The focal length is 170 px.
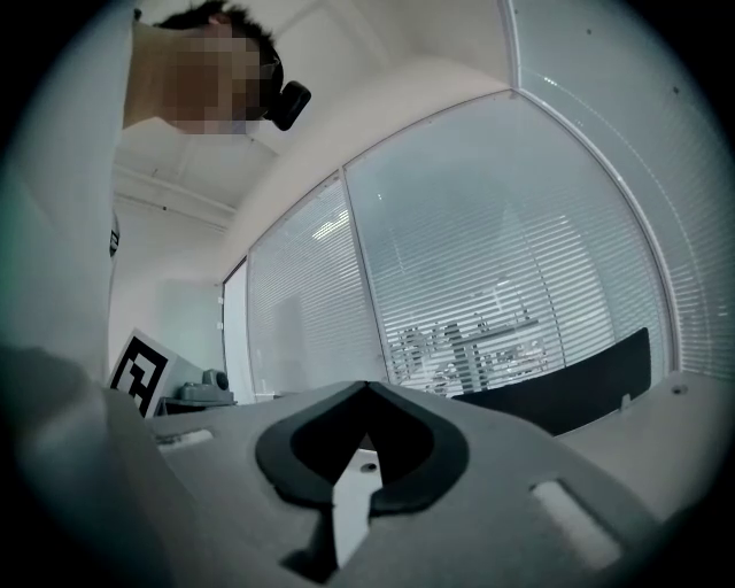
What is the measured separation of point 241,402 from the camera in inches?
53.87

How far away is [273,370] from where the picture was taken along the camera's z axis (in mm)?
1030

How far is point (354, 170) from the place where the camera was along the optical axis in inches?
36.24

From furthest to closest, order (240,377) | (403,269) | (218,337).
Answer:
(218,337)
(240,377)
(403,269)

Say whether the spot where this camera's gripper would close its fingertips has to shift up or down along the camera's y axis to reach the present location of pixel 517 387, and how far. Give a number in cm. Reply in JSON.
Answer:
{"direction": "down", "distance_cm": 23.7}

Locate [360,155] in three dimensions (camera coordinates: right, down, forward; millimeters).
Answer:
(-55, -854, 909)

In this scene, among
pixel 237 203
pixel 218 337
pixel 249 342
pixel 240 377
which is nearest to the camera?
pixel 249 342

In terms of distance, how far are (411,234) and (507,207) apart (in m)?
0.39

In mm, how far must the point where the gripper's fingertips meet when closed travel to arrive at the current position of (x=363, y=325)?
641

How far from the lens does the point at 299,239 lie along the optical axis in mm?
1067

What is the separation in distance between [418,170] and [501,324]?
0.74m

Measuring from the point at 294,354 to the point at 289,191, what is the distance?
4.183 feet

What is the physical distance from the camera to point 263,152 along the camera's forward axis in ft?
5.11

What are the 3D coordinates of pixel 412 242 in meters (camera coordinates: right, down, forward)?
(0.179, -0.206, 0.681)

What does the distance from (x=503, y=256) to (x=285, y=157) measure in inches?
84.52

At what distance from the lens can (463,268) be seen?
0.57 meters

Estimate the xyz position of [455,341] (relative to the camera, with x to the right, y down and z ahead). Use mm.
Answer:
(298, 166, 551)

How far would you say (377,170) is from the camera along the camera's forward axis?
0.83 metres

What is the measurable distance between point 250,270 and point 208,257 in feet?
4.39

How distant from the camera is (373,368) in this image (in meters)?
0.69

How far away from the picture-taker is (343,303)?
810 millimetres

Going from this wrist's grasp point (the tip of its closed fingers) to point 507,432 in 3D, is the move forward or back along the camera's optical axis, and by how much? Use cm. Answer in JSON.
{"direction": "back", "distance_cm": 6.4}

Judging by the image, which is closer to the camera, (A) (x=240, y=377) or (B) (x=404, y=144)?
(B) (x=404, y=144)

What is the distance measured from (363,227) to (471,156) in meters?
0.60

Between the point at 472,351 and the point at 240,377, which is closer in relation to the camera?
the point at 472,351

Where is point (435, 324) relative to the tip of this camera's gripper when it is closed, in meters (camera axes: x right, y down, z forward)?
(0.247, 0.058, 0.488)

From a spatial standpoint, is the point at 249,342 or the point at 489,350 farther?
the point at 249,342
